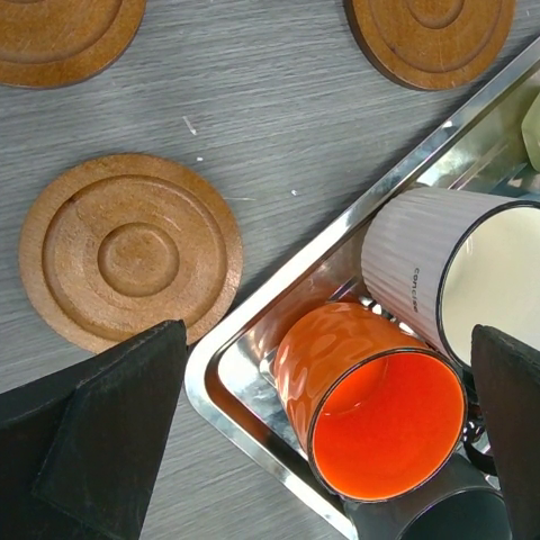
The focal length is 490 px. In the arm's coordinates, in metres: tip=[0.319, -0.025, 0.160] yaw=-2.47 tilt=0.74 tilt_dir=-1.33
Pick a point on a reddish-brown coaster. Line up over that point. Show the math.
Reddish-brown coaster: at (131, 242)
Going straight down, the gripper lands at: (244, 256)
Gap right in the image ≈ -0.059 m
Gap up in the image ≈ 0.011 m
Image right, in the arm's axes = (cos(yaw), sin(yaw)) = (cos(-2.47), sin(-2.47)) = (-0.783, -0.622)
Image up, in the arm's axes = (-sin(yaw), cos(yaw)) = (0.622, -0.783)
Move = gap right × image right + gap up × image up = -0.059 × (-0.783, -0.622) + 0.011 × (0.622, -0.783) = (0.053, 0.028) m
New position = tip + move = (0.319, -0.025) + (0.053, 0.028) = (0.372, 0.003) m
Length of the move = √(0.053² + 0.028²) = 0.060 m
Already lined up (within 0.02 m)? 0.060 ≥ 0.02, so no
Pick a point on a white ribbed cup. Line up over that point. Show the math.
White ribbed cup: at (473, 263)
Going straight down, the gripper lands at: (244, 256)
Gap right in the image ≈ 0.146 m
Gap up in the image ≈ -0.013 m
Image right, in the arm's axes = (cos(yaw), sin(yaw)) = (cos(-2.47), sin(-2.47)) = (-0.783, -0.622)
Image up, in the arm's axes = (-sin(yaw), cos(yaw)) = (0.622, -0.783)
Move = gap right × image right + gap up × image up = 0.146 × (-0.783, -0.622) + (-0.013) × (0.622, -0.783) = (-0.122, -0.081) m
New position = tip + move = (0.319, -0.025) + (-0.122, -0.081) = (0.197, -0.106) m
Length of the move = √((-0.122)² + (-0.081)²) = 0.146 m
Already lined up (within 0.02 m)? 0.146 ≥ 0.02, so no
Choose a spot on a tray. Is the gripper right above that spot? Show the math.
Tray: at (469, 156)
Going straight down, the gripper lands at: (244, 256)
Gap right in the image ≈ 0.152 m
Gap up in the image ≈ 0.055 m
Image right, in the arm's axes = (cos(yaw), sin(yaw)) = (cos(-2.47), sin(-2.47)) = (-0.783, -0.622)
Image up, in the arm's axes = (-sin(yaw), cos(yaw)) = (0.622, -0.783)
Move = gap right × image right + gap up × image up = 0.152 × (-0.783, -0.622) + 0.055 × (0.622, -0.783) = (-0.085, -0.138) m
New position = tip + move = (0.319, -0.025) + (-0.085, -0.138) = (0.234, -0.163) m
Length of the move = √((-0.085)² + (-0.138)²) = 0.162 m
Lined up (within 0.02 m)? 0.162 ≥ 0.02, so no
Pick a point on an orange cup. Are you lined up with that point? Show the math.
Orange cup: at (369, 387)
Going straight down, the gripper lands at: (244, 256)
Gap right in the image ≈ 0.077 m
Gap up in the image ≈ -0.092 m
Image right, in the arm's axes = (cos(yaw), sin(yaw)) = (cos(-2.47), sin(-2.47)) = (-0.783, -0.622)
Image up, in the arm's axes = (-sin(yaw), cos(yaw)) = (0.622, -0.783)
Move = gap right × image right + gap up × image up = 0.077 × (-0.783, -0.622) + (-0.092) × (0.622, -0.783) = (-0.118, 0.024) m
New position = tip + move = (0.319, -0.025) + (-0.118, 0.024) = (0.201, -0.001) m
Length of the move = √((-0.118)² + 0.024²) = 0.120 m
Lined up (within 0.02 m)? 0.120 ≥ 0.02, so no
